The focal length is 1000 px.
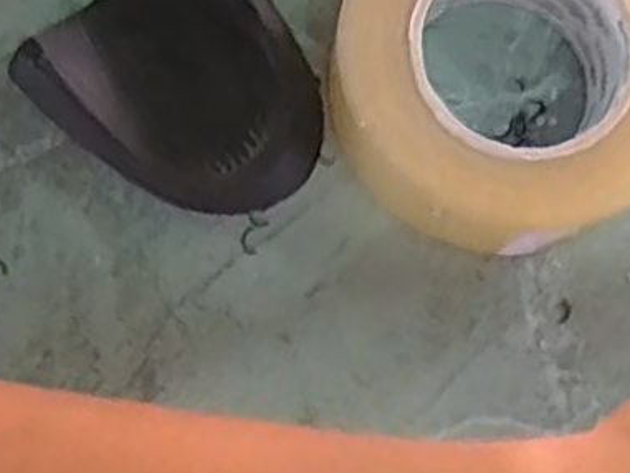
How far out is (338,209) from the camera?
39.6 centimetres

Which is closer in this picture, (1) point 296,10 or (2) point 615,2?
(2) point 615,2

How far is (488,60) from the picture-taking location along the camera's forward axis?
0.412 metres

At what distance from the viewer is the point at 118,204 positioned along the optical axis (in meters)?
0.389

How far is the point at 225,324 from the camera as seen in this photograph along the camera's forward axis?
0.384 metres

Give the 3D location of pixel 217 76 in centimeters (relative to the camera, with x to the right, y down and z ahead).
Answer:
(-3.8, -6.1, 38.1)

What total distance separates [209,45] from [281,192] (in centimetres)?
6.3

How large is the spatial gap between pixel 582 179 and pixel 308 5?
13.4cm

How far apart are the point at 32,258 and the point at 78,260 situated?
1.8cm

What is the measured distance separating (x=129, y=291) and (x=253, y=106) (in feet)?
0.283

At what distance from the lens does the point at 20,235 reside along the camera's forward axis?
1.269 feet

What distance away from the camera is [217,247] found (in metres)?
0.387

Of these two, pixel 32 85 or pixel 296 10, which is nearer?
pixel 32 85

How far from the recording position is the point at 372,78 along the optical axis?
1.155 feet

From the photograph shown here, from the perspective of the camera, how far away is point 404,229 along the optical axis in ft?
1.305

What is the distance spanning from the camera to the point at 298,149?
15.24 inches

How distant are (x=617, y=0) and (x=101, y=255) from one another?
0.216 metres

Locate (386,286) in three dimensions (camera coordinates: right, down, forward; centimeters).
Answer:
(2.7, 1.9, 39.2)

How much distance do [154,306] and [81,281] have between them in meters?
0.030

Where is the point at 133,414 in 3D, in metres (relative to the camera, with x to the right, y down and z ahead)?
(-0.040, 0.039, 0.219)
